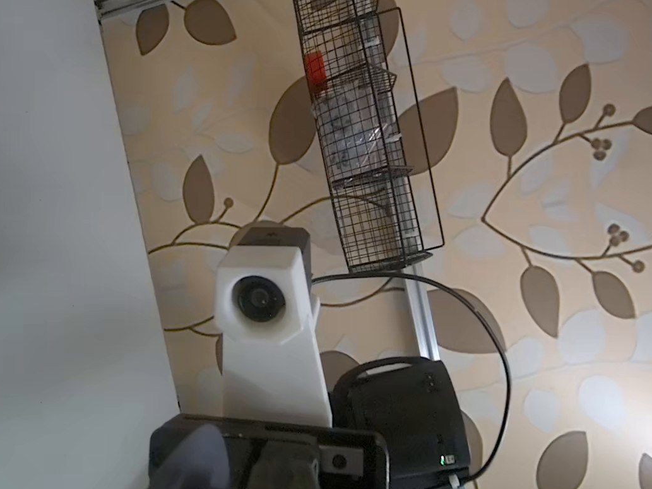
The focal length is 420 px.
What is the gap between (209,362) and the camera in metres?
0.741

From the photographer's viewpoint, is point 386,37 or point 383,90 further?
point 386,37

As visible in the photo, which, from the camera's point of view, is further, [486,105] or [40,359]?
[486,105]

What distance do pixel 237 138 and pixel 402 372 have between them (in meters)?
0.545

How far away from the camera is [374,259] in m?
0.683

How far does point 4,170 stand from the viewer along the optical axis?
1.271 ft

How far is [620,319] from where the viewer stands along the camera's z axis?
702 millimetres

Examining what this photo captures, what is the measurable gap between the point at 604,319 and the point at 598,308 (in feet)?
0.061

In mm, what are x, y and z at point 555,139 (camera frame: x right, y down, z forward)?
(351, -152, 696)

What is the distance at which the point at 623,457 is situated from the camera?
2.331ft

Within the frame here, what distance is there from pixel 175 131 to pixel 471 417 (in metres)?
0.675

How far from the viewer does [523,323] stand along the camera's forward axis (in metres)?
0.708

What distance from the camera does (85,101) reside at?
553mm

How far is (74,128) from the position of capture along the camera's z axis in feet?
1.693

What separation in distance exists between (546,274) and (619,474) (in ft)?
1.035

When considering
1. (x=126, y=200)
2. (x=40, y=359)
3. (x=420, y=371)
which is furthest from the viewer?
(x=126, y=200)

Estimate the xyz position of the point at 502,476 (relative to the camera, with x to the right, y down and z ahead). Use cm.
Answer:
(28.2, 35.4, 71.9)

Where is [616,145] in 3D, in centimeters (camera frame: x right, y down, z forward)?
(43.8, -14.1, 69.3)

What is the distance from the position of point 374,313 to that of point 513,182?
0.293 metres

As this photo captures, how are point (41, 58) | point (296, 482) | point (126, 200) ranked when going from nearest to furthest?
1. point (296, 482)
2. point (41, 58)
3. point (126, 200)

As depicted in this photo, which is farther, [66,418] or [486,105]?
[486,105]

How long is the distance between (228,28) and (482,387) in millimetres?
705

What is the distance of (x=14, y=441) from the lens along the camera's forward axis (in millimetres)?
341
